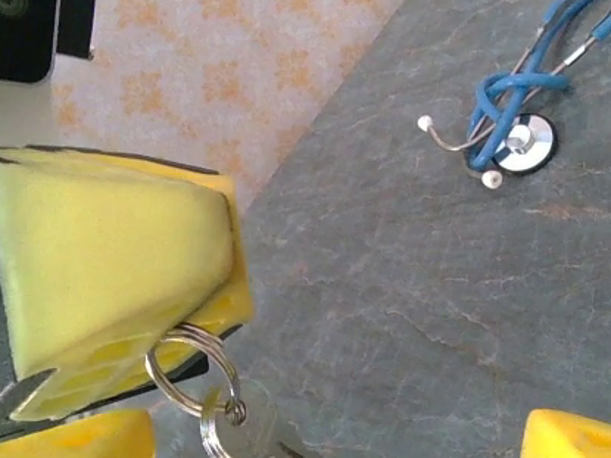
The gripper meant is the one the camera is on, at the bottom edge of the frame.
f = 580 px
- TCP delta to the key seen at (280, 451): left: 1.2 centimeters / down: 2.1 centimeters / forward: 1.6 centimeters
